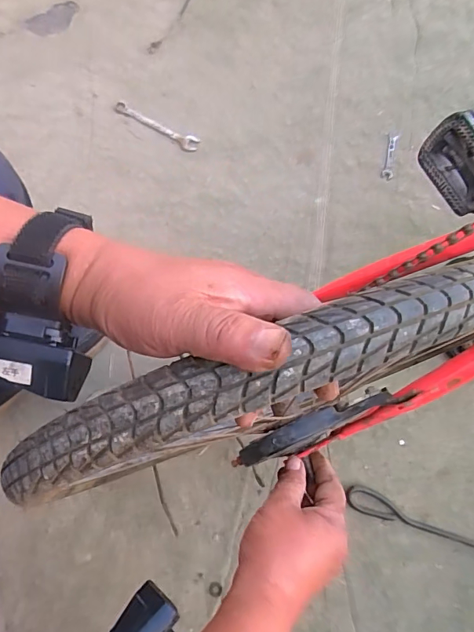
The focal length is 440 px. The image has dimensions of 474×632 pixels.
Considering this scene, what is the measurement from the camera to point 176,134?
882 millimetres

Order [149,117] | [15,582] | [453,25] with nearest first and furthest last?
[15,582], [149,117], [453,25]

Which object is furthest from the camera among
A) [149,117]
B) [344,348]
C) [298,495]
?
[149,117]

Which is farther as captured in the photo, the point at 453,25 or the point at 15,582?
the point at 453,25

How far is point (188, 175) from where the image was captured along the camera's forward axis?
2.862 ft

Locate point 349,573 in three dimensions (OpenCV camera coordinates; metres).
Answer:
(0.168, 0.384, 0.665)

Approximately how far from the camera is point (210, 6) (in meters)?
0.969

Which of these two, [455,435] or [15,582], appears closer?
[15,582]

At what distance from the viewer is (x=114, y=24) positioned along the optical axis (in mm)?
972

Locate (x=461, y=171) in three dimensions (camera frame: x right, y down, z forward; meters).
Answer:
(0.231, -0.148, 0.455)

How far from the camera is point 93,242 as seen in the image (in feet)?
0.799

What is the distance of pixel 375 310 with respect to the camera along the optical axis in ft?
0.677

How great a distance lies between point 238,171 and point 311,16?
0.436 metres

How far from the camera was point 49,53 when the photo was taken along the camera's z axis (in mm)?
947

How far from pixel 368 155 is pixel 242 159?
254mm

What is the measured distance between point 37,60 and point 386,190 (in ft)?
2.549

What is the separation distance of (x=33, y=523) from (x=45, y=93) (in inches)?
32.12

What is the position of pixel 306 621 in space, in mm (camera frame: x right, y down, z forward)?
(99, 436, 638)

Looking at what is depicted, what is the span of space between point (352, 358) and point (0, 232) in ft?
0.624

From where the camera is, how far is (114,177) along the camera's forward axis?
0.859m

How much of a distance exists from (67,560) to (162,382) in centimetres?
57.0

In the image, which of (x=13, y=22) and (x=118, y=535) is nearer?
(x=118, y=535)

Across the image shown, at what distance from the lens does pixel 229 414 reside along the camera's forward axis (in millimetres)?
208
